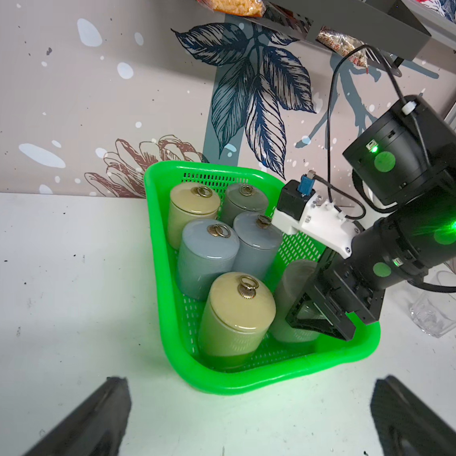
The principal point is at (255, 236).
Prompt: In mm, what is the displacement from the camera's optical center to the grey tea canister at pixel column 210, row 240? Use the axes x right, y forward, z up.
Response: [-55, 357, -8]

